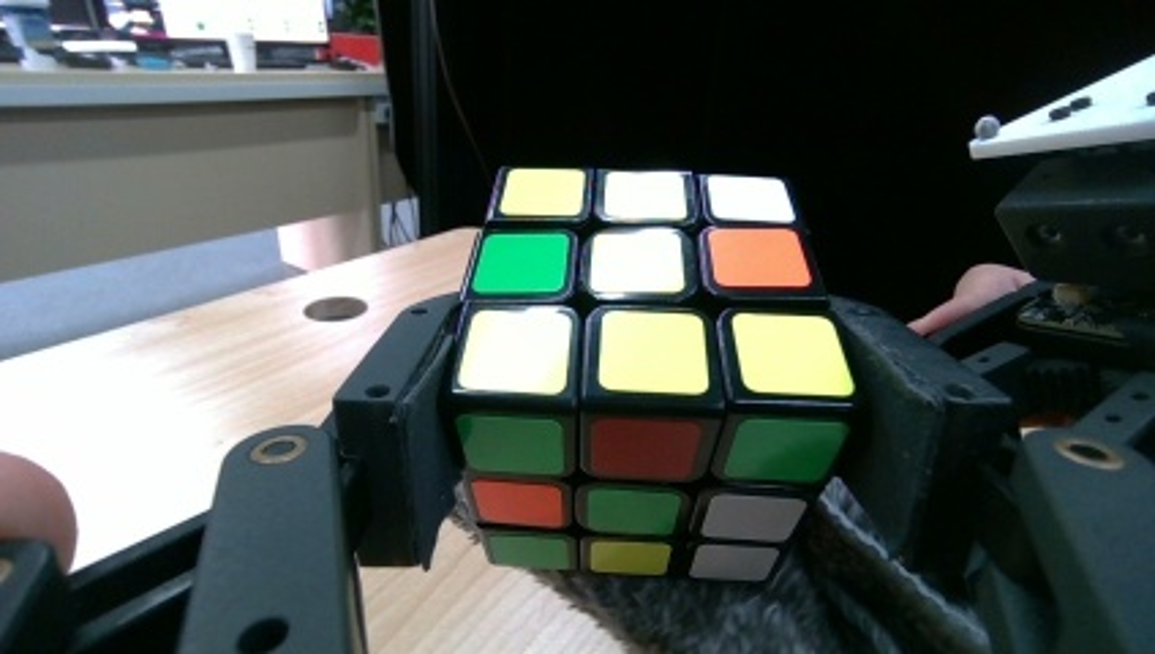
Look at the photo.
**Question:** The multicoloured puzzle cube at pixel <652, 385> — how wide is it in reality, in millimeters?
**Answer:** The multicoloured puzzle cube at pixel <652, 385>: about 57 mm.

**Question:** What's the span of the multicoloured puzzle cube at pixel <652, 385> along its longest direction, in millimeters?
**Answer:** I'd put the multicoloured puzzle cube at pixel <652, 385> at 85 mm.

